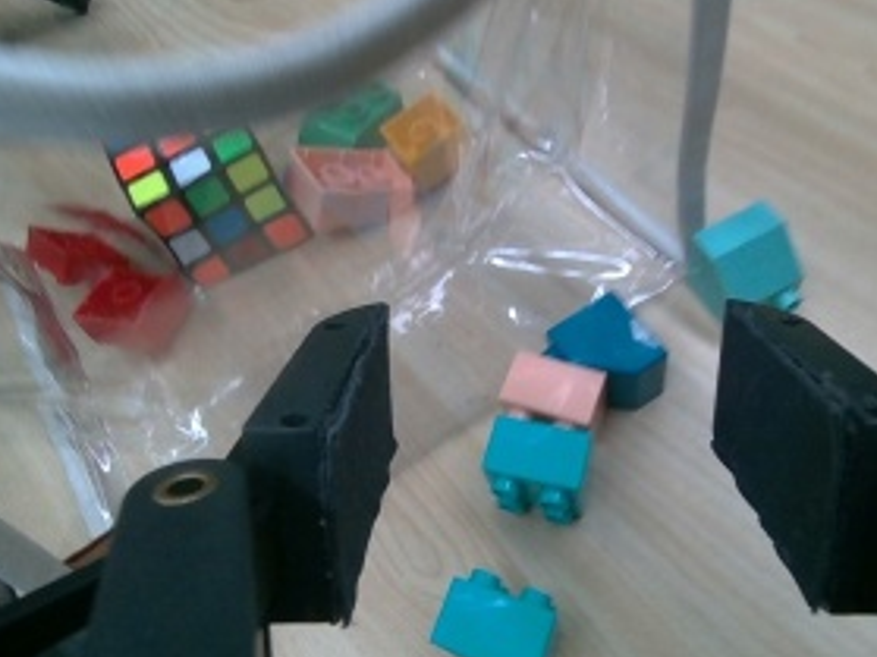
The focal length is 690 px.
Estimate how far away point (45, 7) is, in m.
0.461
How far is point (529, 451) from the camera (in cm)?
21.4
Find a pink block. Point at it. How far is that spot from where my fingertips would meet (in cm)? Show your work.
Where the fingertips would meet: at (552, 346), depth ~ 11.2 cm
Pink block: at (551, 391), depth ~ 22.4 cm
Forward = object depth - fingertip depth = 22.4 - 11.2 = 11.2 cm
Right of the fingertips ~ 0.9 cm
Down from the fingertips ~ 2.1 cm
Straight-line distance = sqrt(forward**2 + right**2 + down**2) = sqrt(11.2**2 + 0.9**2 + 2.1**2) = 11.4 cm
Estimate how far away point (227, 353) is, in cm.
28.8
